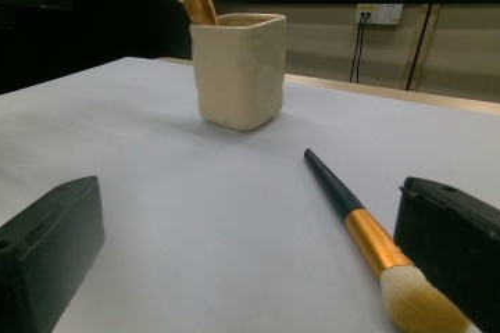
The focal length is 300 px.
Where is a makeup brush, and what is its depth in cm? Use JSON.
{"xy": [422, 310], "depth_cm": 13.7}
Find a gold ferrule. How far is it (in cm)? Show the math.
Pixel: (384, 254)
Edges: (362, 254), (387, 233)
Apparent size = sqrt((387 - 362)^2 + (254 - 233)^2) = 33 px
Real size: about 1.9 cm
Depth = focal length * real size / apparent size = 300 * 1.9 / 33 = 17.3 cm
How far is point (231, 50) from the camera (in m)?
0.28
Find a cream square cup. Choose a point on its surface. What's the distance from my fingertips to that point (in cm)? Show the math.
Where the fingertips would meet: at (244, 183), depth: about 11.2 cm
Cream square cup: at (238, 46), depth: about 27.7 cm
Forward = object depth - fingertip depth = 27.7 - 11.2 = 16.5 cm
Right of the fingertips: about 0.7 cm
Down from the fingertips: about -11.7 cm
Straight-line distance = sqrt(forward^2 + right^2 + down^2) = sqrt(16.5^2 + 0.7^2 + (-11.7)^2) = 20.2 cm
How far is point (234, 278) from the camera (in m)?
0.18
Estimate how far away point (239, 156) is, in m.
0.29
